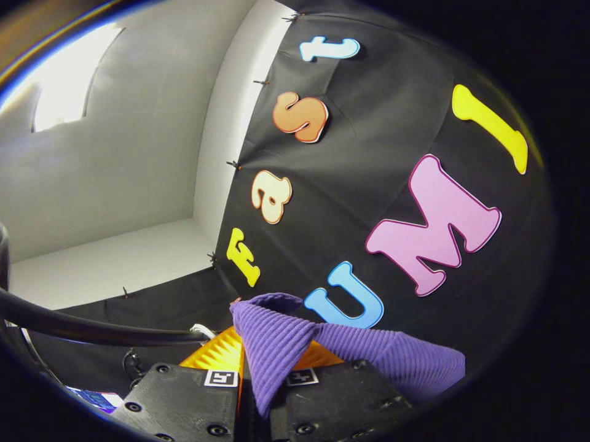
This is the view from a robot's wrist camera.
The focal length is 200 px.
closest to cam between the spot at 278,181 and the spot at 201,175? the spot at 278,181
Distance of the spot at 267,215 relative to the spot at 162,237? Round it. ~183 cm
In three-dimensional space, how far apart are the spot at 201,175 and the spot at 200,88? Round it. ~114 cm
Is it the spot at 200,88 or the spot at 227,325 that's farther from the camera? the spot at 200,88
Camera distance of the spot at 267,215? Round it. ~85 cm
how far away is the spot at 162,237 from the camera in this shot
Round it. ~195 cm
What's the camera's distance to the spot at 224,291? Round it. ~115 cm
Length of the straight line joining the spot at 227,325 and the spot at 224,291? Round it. ~27 cm
